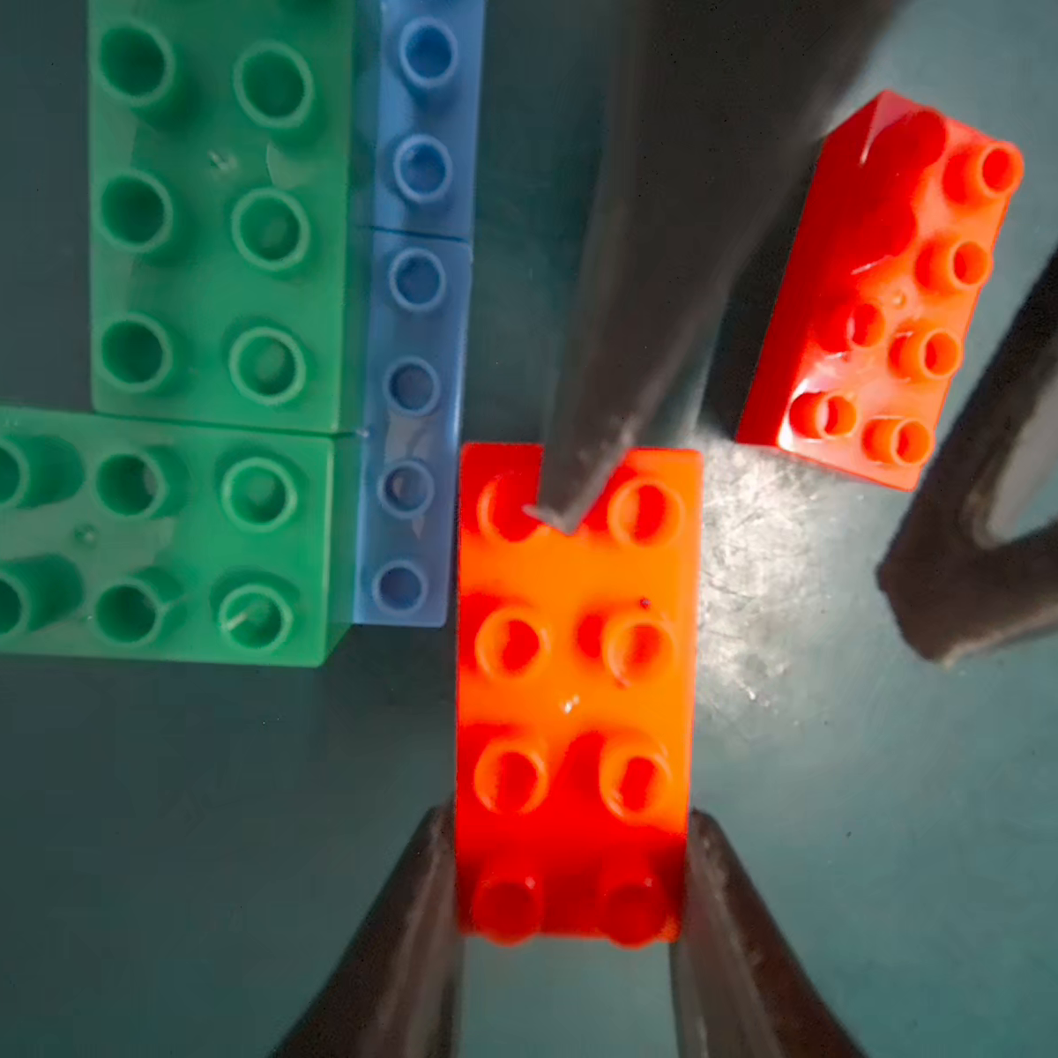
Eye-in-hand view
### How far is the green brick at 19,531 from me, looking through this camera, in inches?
3.1

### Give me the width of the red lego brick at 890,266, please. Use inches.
1.5

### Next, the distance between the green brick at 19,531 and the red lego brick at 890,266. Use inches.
5.8

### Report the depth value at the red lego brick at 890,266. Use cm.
11.4

